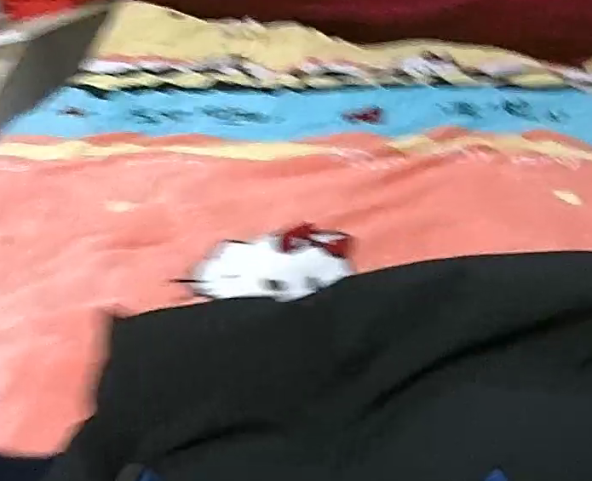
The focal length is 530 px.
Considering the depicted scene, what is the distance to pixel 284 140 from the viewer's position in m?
0.743

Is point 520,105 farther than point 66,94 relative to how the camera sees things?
No

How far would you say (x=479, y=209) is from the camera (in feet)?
1.843

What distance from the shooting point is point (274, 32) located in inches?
46.80

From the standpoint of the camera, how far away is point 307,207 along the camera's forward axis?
55.2 cm

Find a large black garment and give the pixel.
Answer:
(500,404)

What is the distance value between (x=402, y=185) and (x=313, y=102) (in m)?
0.340

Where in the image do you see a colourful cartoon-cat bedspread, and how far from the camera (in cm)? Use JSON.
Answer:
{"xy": [414, 191], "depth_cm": 59.4}

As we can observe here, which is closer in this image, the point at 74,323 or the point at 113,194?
the point at 74,323

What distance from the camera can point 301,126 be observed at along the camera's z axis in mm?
796

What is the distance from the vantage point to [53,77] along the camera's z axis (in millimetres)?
1118

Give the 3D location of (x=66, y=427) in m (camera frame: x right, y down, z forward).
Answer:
(-0.143, 0.109, 0.284)

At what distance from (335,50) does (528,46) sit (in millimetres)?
527

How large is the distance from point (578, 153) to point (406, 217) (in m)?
0.397

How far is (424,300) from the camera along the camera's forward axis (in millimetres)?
184

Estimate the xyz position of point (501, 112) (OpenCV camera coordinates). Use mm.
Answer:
(353, -235, 852)

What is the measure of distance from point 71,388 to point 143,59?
96.5 cm

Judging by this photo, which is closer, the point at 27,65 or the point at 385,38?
the point at 27,65

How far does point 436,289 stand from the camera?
185mm
